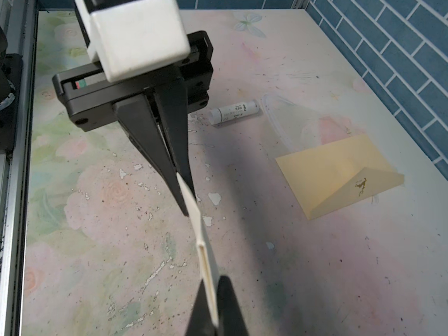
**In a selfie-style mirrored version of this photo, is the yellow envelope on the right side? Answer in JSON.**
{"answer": "no"}

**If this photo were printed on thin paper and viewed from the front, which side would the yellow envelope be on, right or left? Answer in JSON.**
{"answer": "right"}

